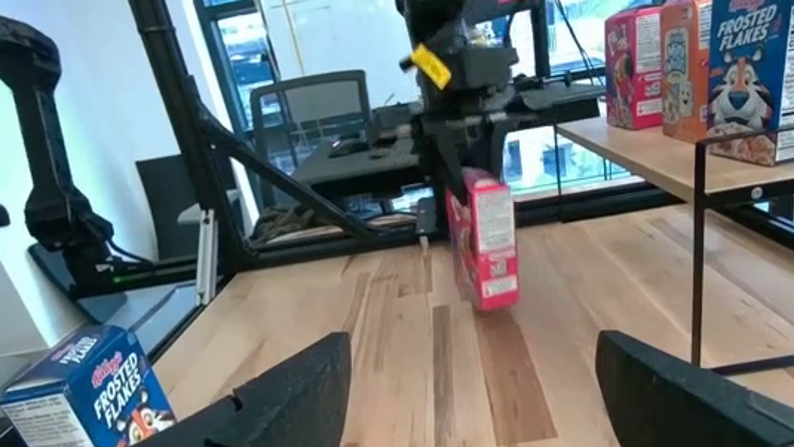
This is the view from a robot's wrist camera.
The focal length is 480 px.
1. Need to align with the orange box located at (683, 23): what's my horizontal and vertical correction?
Slide 20.8 centimeters to the right and 11.0 centimeters up.
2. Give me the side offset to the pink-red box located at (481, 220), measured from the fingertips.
It's 3.3 centimeters to the right.
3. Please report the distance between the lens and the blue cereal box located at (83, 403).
About 28.2 centimeters from the camera.
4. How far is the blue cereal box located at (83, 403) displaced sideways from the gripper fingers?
Close to 21.8 centimeters to the left.
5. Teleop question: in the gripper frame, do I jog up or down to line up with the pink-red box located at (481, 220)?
In gripper coordinates, the vertical direction toward the pink-red box located at (481, 220) is down.
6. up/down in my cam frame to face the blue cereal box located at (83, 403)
In the picture, down.
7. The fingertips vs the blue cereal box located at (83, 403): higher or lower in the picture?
In the picture, the fingertips appear higher than the blue cereal box located at (83, 403).
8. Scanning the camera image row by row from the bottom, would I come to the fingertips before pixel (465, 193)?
Yes.
